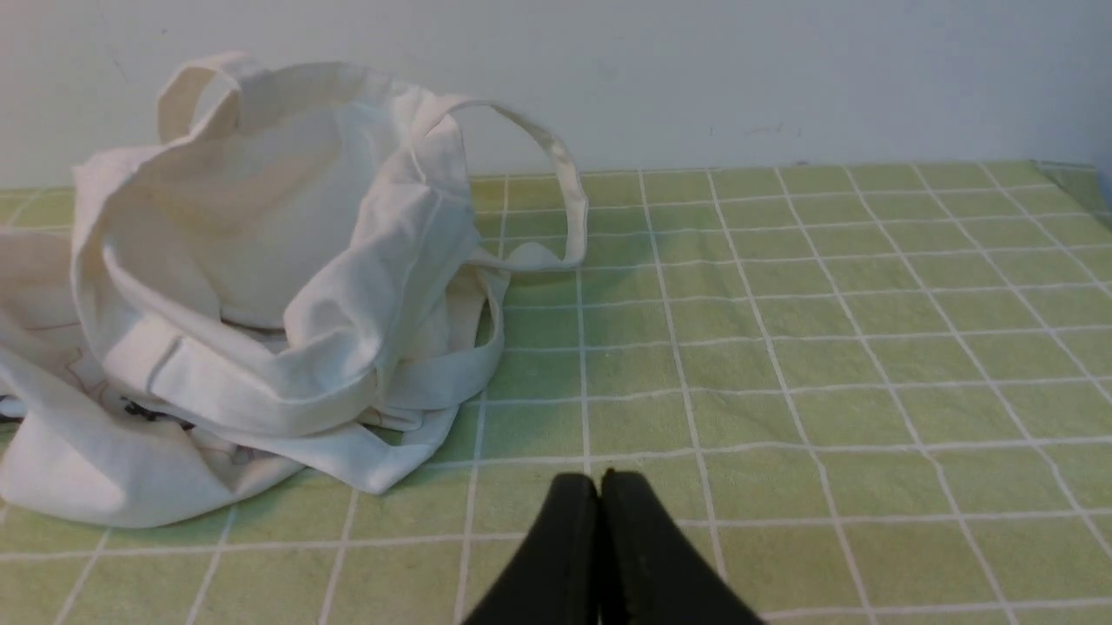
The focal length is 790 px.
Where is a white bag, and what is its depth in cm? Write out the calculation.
Pixel: (275, 289)
Edge pixels: (293, 67), (293, 471)
Size in pixels = 471 − 67 = 404 px
Physical size ≈ 18.9 cm
Distance = focal length × physical size / size in pixels = 790 × 18.9 / 404 = 37.0 cm
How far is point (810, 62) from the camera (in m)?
0.551
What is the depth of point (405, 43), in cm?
52.8
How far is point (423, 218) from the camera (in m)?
0.322
